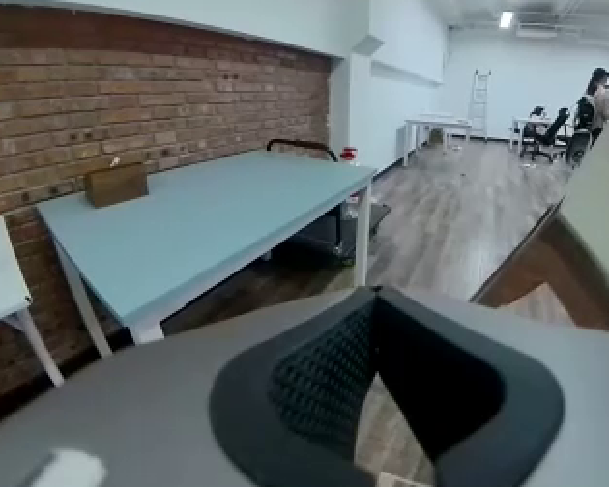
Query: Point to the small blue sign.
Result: Not in frame.
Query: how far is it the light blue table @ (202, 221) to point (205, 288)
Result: Around 0.25 meters.
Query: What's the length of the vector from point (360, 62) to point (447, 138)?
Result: Around 4.03 meters.
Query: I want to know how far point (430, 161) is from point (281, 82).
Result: Around 3.36 meters.
